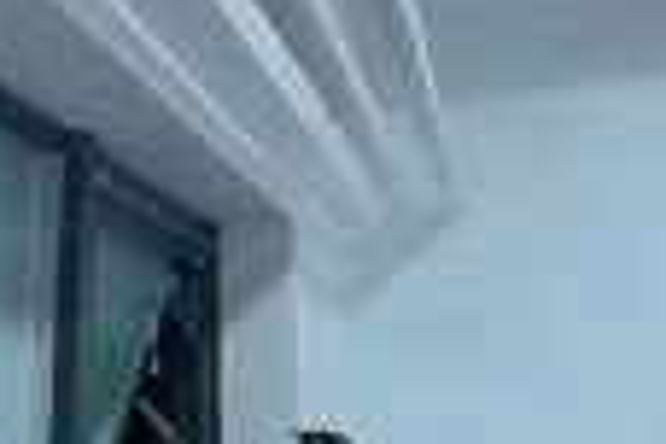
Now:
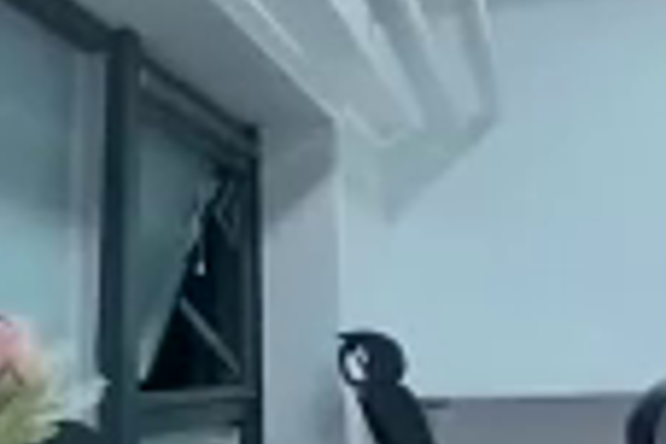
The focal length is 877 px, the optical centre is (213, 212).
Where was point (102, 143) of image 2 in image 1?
[58, 242]
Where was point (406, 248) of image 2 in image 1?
[363, 346]
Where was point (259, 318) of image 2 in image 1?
[217, 415]
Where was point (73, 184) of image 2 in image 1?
[28, 283]
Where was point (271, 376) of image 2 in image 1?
out of view
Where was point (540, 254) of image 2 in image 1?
[499, 347]
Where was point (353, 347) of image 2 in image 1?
out of view
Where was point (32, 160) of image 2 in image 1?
out of view
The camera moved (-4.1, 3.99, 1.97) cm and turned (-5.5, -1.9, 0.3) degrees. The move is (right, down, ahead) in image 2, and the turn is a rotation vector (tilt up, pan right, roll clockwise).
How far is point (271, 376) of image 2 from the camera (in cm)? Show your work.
Same point in image 1: out of view, so can't triangulate
Depth by eye ≈ 274.7 cm
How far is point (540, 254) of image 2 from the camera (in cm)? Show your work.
Same point in image 1: (499, 347)
Lens distortion: too large to triangulate
Depth by eye ≈ 335.6 cm
